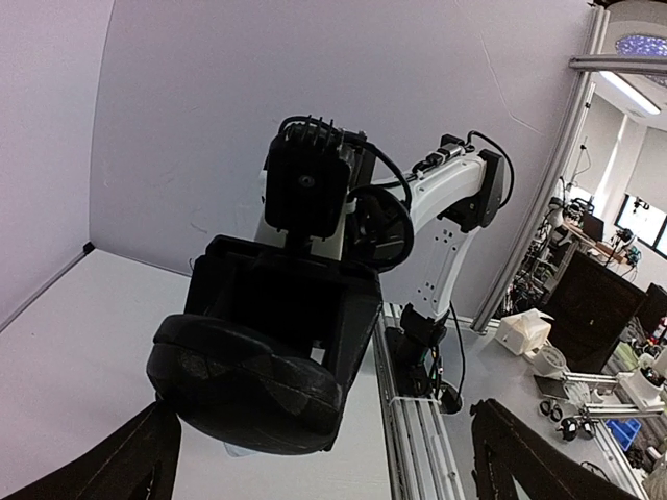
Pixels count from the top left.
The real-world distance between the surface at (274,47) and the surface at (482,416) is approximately 70.8 centimetres.
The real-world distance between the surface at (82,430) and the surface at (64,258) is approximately 47.6 centimetres.
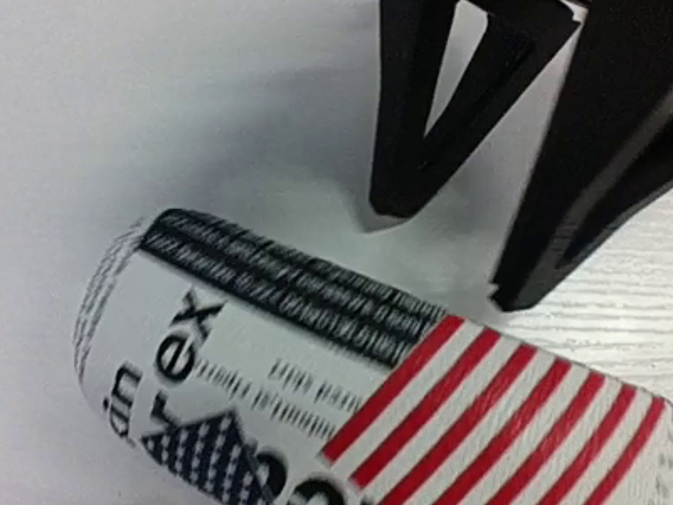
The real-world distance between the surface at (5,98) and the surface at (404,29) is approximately 16.5 centimetres.
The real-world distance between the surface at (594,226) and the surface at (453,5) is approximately 5.9 centimetres.
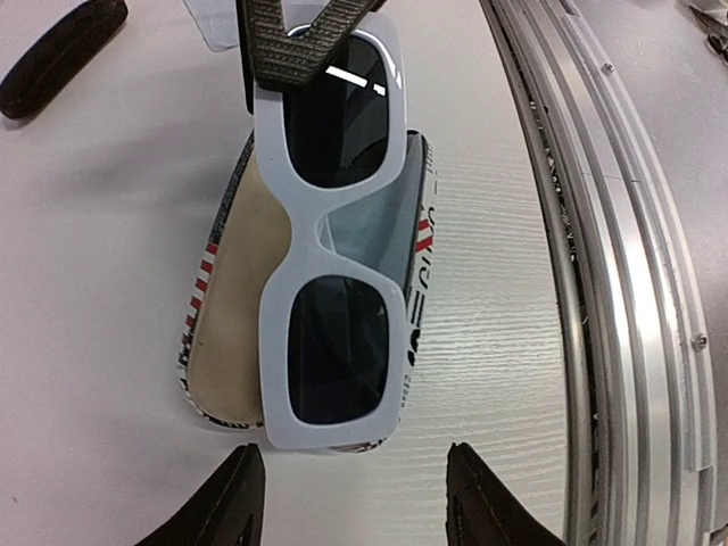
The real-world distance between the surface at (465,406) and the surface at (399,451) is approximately 4.1 centimetres.
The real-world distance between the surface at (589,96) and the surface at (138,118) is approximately 35.6 centimetres.
